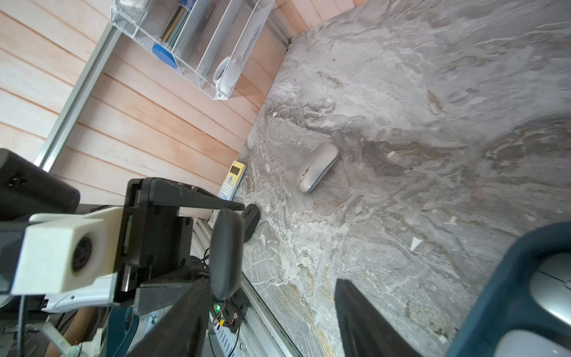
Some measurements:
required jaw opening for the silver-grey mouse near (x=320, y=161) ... 0.05 meters
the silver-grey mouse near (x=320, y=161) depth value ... 0.40 meters
